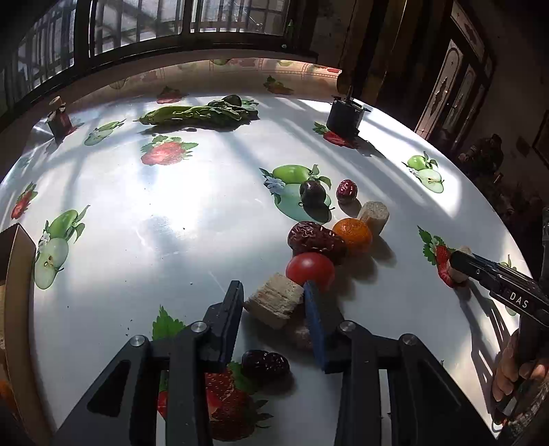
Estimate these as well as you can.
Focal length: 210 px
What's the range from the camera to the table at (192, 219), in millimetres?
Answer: 167 millimetres from the camera.
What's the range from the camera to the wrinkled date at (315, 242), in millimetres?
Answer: 142 millimetres from the camera.
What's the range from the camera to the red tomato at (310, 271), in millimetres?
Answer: 128 millimetres from the camera.
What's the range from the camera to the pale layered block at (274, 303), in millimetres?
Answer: 106 millimetres from the camera.
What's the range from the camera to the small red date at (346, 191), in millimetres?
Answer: 197 millimetres from the camera.
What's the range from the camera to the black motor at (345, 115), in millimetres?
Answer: 298 millimetres from the camera.
